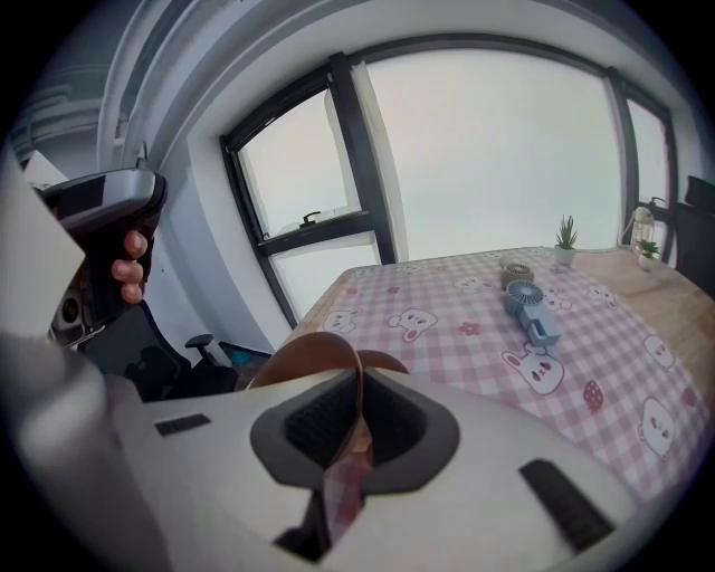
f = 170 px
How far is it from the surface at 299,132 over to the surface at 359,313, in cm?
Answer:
The Euclidean distance from the surface at 299,132 to the surface at 359,313 measures 103.5 cm.
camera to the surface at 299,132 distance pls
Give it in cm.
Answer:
From the viewpoint of this photo, the surface at 299,132 is 72.0 cm away.
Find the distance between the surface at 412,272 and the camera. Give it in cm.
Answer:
As far as I can tell, the surface at 412,272 is 49.7 cm from the camera.
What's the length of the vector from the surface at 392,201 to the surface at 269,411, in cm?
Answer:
The actual distance between the surface at 392,201 and the surface at 269,411 is close to 88.1 cm.
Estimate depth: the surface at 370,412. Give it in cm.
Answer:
The surface at 370,412 has a depth from the camera of 9.2 cm.
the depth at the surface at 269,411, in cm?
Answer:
Relative to the camera, the surface at 269,411 sits at a depth of 5.3 cm.
